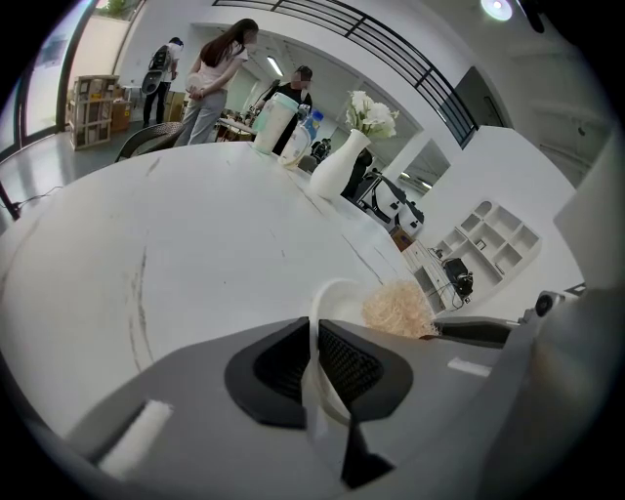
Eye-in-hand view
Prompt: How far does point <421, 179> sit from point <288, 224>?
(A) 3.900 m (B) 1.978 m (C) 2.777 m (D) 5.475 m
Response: (D) 5.475 m

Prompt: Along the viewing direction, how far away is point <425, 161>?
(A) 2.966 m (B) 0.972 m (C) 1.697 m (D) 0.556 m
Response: (A) 2.966 m

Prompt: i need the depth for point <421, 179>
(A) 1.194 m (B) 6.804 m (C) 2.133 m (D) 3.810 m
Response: (D) 3.810 m

